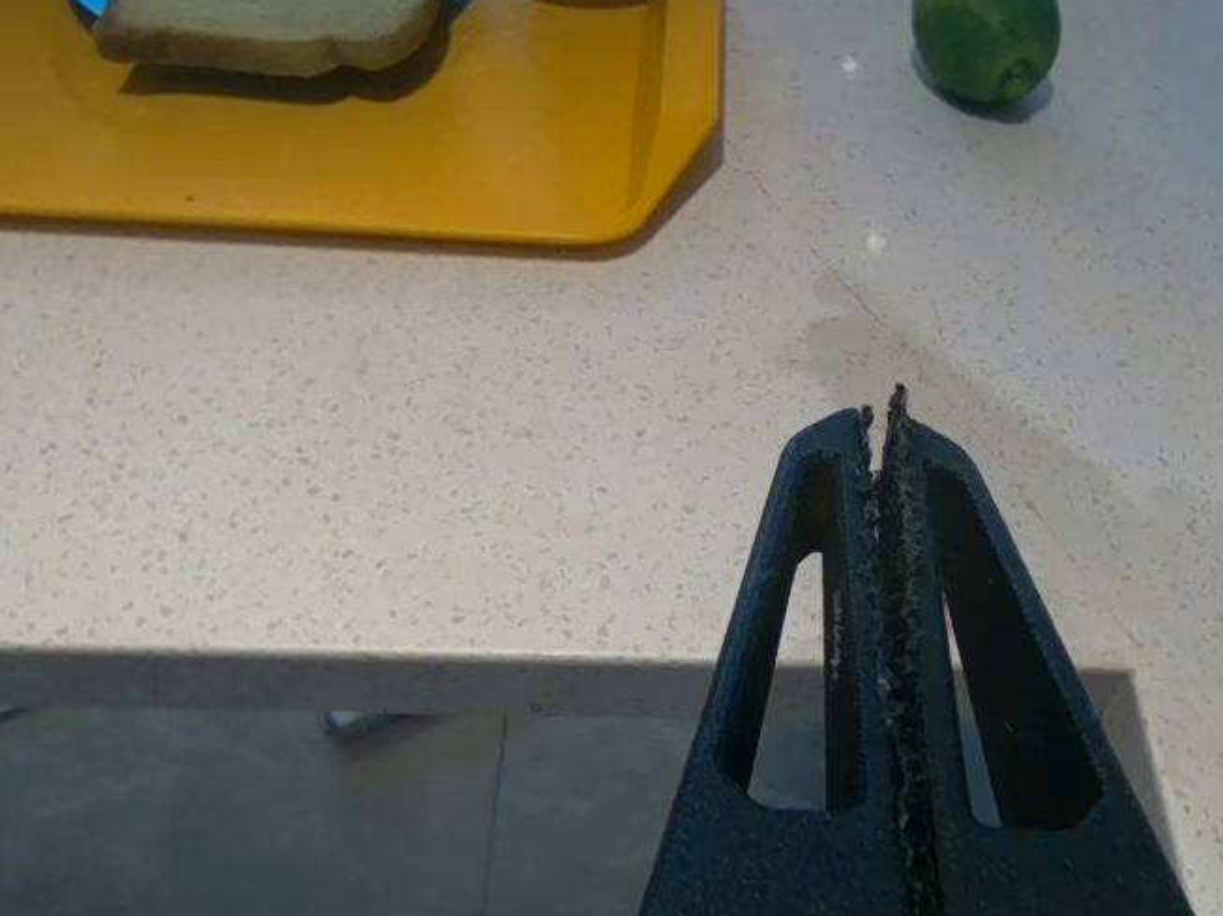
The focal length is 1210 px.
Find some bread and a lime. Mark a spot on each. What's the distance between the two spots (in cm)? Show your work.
Bread: at (278, 8), depth ≈ 52.9 cm
Lime: at (986, 2), depth ≈ 55.3 cm
Offset in the image plane ≈ 31.7 cm
Depth offset = 55.3 − 52.9 = 2.4 cm
Distance = √(offset in the image plane² + depth offset²) = √(31.7² + 2.4²) = 31.8 cm
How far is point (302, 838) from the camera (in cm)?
121.9
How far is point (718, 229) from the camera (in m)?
0.52
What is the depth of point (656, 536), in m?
0.41
